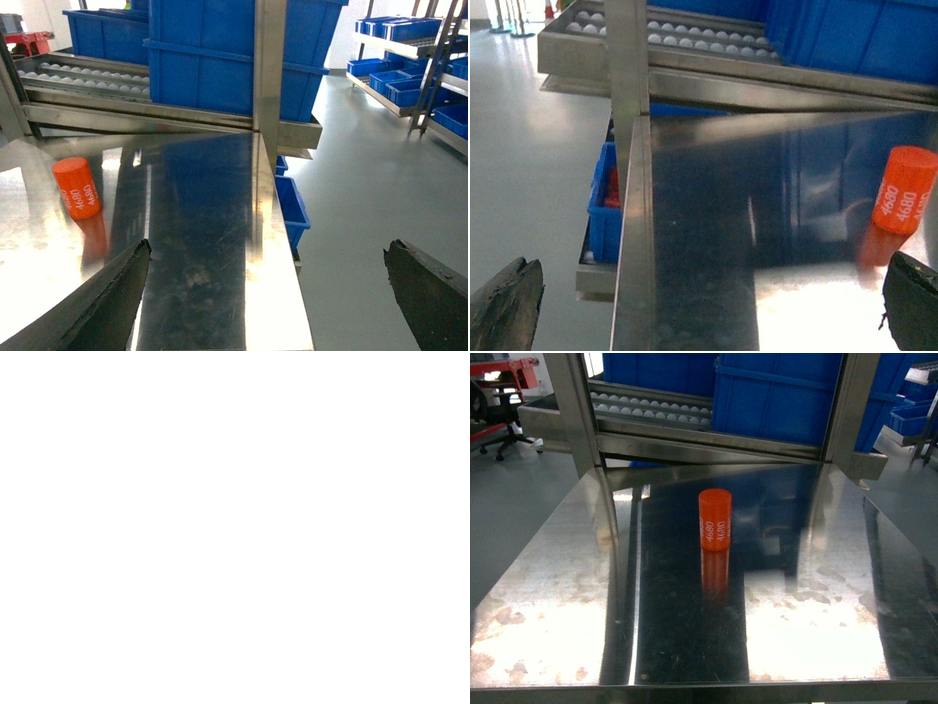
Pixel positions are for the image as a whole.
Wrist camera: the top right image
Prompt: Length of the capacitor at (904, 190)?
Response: Roughly 3.7 inches.

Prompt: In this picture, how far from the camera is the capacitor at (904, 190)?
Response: It's about 16.3 inches away.

